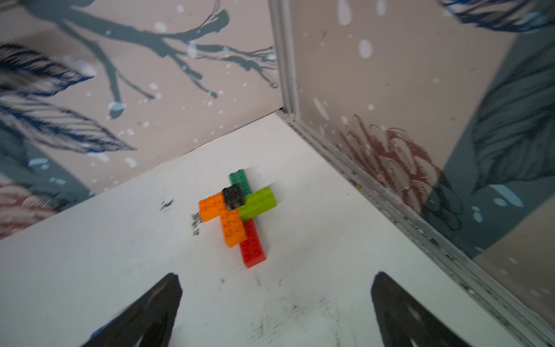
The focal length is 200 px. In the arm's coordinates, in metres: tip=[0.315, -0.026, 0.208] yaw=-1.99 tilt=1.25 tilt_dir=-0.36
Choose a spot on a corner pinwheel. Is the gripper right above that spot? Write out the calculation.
Corner pinwheel: pixel (237, 216)
Spot straight below the gripper: (308, 340)
Offset right in the picture ≈ -0.094 m
Offset up in the picture ≈ 0.143 m
Picture right, in the arm's axes = (cos(yaw), sin(yaw)) = (cos(-1.99), sin(-1.99)) = (-0.407, -0.913)
Picture up, in the arm's axes = (-sin(yaw), cos(yaw)) = (0.913, -0.407)
Move = offset right × picture right + offset up × picture up = -0.094 × (-0.407, -0.913) + 0.143 × (0.913, -0.407) = (0.169, 0.028) m
Goal = tip + move = (0.315, -0.026) + (0.169, 0.028) = (0.484, 0.002) m
Length of the move = √(0.169² + 0.028²) = 0.171 m
Lined up (within 0.02 m)? 0.171 ≥ 0.02, so no
